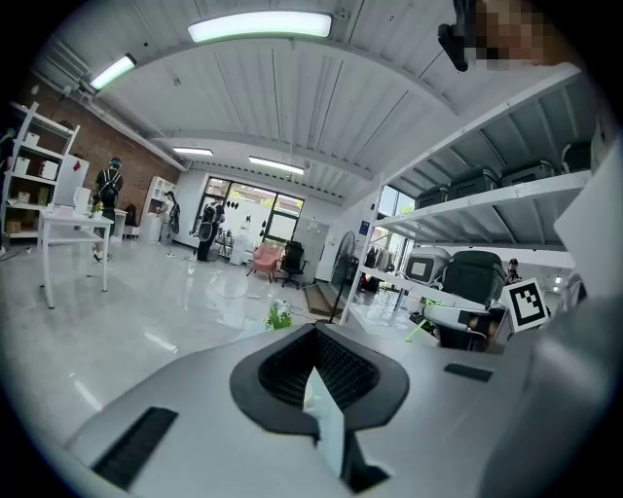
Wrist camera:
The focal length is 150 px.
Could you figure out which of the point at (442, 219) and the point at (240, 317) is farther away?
The point at (240, 317).
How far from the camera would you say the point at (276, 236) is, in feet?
~14.6ft.
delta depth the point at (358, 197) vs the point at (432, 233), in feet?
~8.1ft.
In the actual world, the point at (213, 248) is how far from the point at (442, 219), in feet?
~14.5ft.
